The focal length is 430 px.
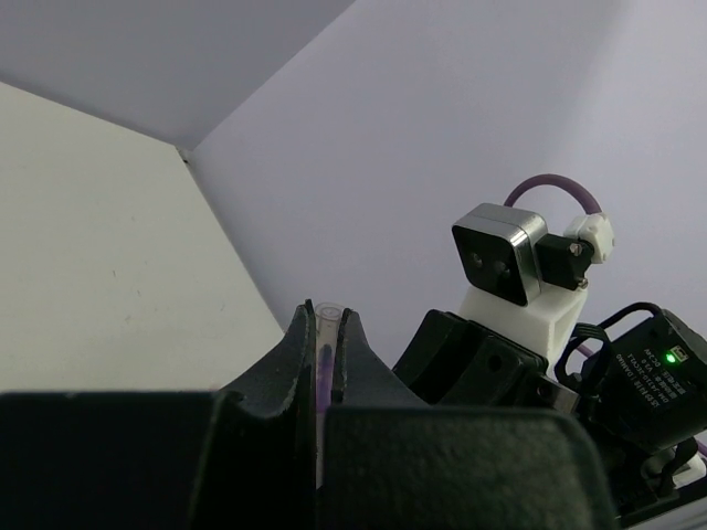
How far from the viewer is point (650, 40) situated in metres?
0.645

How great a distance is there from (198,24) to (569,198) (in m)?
0.635

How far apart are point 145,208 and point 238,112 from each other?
1.095 feet

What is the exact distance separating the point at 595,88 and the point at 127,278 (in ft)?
2.413

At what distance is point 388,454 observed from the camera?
0.103ft

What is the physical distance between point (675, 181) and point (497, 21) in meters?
0.379

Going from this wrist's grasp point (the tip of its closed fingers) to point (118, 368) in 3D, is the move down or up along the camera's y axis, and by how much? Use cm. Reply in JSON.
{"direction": "down", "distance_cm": 8.8}

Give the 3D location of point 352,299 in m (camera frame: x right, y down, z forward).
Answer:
(0.002, 0.059, 0.797)

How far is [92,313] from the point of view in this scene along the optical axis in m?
0.462

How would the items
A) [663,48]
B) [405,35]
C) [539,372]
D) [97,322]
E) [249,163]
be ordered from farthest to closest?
1. [249,163]
2. [405,35]
3. [663,48]
4. [97,322]
5. [539,372]

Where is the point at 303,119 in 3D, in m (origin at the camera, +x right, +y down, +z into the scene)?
(-0.094, -0.286, 0.832)

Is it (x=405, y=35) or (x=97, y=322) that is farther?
(x=405, y=35)

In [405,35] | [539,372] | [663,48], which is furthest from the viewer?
[405,35]

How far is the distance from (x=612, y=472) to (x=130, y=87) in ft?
2.547

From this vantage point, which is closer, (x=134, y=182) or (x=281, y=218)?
(x=134, y=182)

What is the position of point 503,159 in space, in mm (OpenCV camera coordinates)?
(251, -180, 714)

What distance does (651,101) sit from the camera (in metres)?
0.645

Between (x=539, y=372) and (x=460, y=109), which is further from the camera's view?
(x=460, y=109)

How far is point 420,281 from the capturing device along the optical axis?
757 millimetres

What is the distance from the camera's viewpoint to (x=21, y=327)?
1.278 ft

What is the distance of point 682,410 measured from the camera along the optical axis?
0.649 ft

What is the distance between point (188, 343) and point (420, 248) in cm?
40.8

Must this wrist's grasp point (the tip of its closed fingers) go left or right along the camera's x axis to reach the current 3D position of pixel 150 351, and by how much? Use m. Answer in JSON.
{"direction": "left", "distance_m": 0.228}

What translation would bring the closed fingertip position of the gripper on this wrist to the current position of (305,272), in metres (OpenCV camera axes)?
(-0.083, -0.009, 0.679)

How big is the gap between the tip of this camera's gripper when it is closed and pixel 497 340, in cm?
8.6

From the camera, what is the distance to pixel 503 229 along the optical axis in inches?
7.78

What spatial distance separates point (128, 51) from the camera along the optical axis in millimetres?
624
